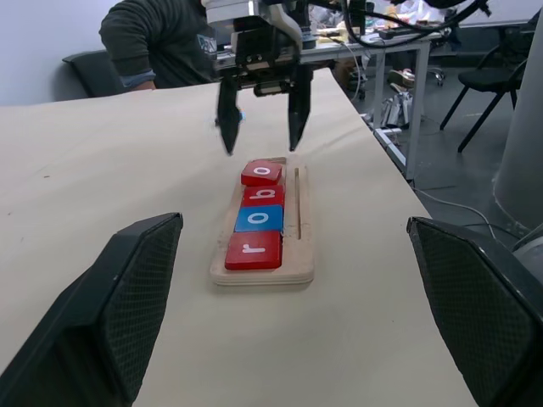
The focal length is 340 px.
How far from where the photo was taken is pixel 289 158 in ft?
1.042

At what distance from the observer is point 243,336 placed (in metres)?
0.162

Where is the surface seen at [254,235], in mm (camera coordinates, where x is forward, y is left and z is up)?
(211, 11, -20)

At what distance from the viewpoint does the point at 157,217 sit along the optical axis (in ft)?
0.318

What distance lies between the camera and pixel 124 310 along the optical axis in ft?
0.211

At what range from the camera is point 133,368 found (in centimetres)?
6.8

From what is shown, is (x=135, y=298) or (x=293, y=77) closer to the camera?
(x=135, y=298)

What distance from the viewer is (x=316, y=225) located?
0.767 feet

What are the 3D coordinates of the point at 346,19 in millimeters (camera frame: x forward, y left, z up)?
(307, -68, 169)

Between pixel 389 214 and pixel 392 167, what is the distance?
0.081 metres

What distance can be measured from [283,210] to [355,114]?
26.0 centimetres

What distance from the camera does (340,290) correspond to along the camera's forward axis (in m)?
0.180

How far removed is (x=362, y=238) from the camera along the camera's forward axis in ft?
0.707

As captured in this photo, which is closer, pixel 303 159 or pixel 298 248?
pixel 298 248

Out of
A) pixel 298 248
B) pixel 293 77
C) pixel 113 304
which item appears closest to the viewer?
pixel 113 304

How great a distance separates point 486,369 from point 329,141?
31.9cm

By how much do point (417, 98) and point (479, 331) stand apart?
148.6cm

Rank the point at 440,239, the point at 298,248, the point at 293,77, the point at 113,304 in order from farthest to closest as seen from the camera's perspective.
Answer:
the point at 293,77
the point at 298,248
the point at 440,239
the point at 113,304

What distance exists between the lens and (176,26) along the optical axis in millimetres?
1020

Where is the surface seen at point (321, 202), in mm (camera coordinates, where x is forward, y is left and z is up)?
(260, -38, 1)

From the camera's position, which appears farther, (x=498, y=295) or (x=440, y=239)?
(x=440, y=239)

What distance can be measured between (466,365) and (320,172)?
0.238 metres

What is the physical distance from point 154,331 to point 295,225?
0.153m
